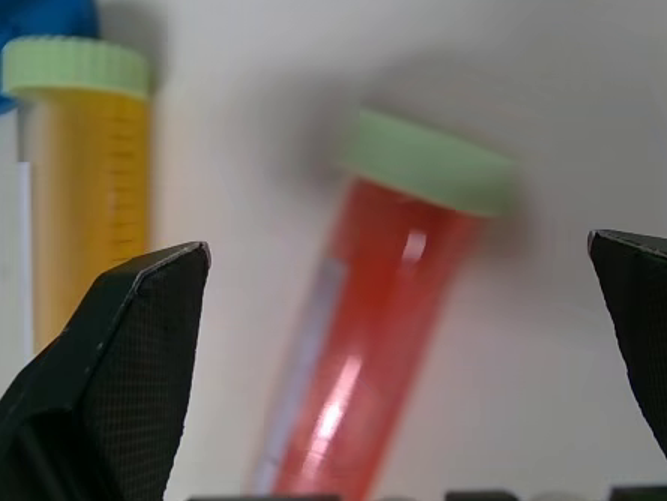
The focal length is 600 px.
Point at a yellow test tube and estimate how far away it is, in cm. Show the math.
Location: (81, 87)
Edge pixels: (30, 195), (147, 195)
Apparent span = 147 - 30 = 117 px
True span ~ 2.8 cm
Distance from the camera = focal length * true span / apparent span = 600 * 2.8 / 117 = 14.4 cm
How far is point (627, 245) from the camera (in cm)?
9.0
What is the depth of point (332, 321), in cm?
12.5
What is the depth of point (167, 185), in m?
0.16
